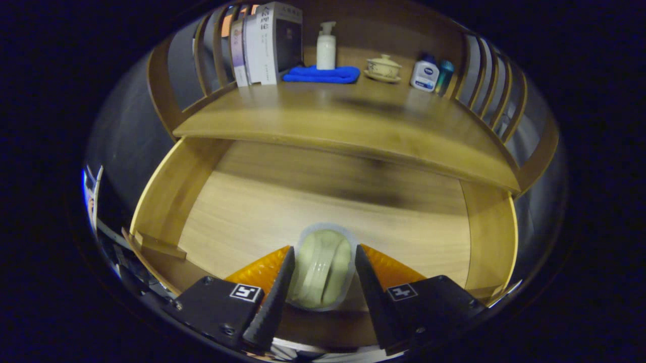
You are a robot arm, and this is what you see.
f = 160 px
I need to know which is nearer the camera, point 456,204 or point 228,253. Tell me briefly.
It's point 228,253.
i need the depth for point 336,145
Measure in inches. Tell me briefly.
5.2 inches, roughly.
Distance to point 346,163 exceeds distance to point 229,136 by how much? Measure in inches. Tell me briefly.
Approximately 4.7 inches.
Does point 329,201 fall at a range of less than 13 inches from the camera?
yes
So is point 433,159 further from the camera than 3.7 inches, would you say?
yes
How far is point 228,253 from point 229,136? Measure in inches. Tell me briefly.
About 6.5 inches, straight-line.
